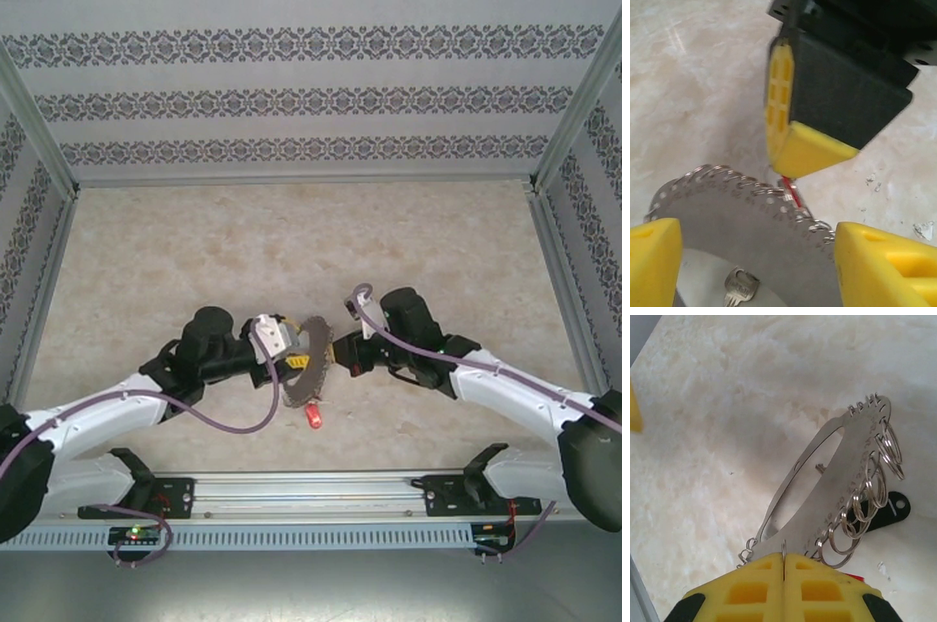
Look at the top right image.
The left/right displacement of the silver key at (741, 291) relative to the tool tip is 12 mm to the left.
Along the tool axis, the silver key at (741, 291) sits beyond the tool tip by 77 mm.
